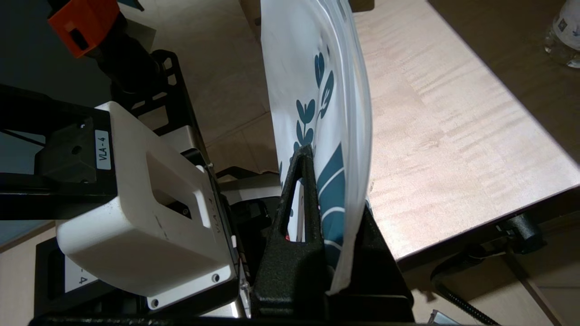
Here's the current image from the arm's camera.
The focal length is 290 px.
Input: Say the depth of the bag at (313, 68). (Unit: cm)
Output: Approx. 11.9 cm
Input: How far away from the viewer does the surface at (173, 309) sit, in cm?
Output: Approx. 41.1 cm
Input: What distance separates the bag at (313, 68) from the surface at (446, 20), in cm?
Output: Approx. 30.9 cm
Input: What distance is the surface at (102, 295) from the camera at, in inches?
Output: Approx. 15.7 in
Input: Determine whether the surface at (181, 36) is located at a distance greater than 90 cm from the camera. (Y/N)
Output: Y
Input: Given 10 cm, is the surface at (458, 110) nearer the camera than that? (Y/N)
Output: N
